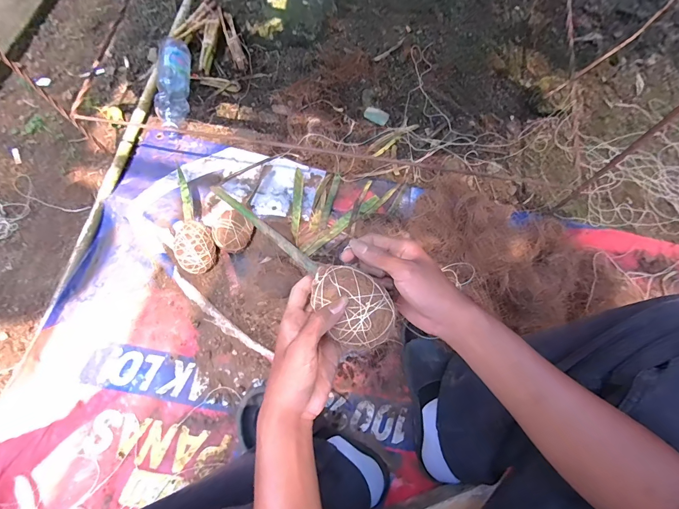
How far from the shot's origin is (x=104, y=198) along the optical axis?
2.286ft

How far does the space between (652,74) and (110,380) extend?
54.80 inches

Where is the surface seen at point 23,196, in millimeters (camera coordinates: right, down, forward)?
(-671, -123, 728)

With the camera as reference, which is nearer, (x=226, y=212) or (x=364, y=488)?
(x=364, y=488)

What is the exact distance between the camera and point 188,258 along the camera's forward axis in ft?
2.009

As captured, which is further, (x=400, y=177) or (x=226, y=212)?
(x=400, y=177)

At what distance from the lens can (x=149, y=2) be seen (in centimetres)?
91.4

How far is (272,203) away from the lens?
0.710 m

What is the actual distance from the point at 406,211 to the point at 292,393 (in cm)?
50.9

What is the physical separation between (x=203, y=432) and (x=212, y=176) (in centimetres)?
49.4

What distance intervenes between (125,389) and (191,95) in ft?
2.106

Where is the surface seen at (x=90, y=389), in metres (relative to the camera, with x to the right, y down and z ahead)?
(-0.434, 0.235, 0.596)

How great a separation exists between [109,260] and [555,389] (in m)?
0.742

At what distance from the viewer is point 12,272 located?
665 millimetres

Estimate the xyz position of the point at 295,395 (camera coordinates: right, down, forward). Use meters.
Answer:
(-0.037, 0.117, 0.285)

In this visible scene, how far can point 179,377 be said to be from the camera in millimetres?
600

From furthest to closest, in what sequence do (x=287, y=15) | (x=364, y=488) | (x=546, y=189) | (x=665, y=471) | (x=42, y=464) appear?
(x=287, y=15)
(x=546, y=189)
(x=42, y=464)
(x=364, y=488)
(x=665, y=471)

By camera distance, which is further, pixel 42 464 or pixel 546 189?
pixel 546 189

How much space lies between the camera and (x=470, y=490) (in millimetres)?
509

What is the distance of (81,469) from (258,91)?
0.814 m

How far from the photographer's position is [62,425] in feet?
1.900

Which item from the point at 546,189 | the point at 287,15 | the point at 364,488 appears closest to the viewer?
the point at 364,488

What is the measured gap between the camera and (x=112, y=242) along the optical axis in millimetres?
677
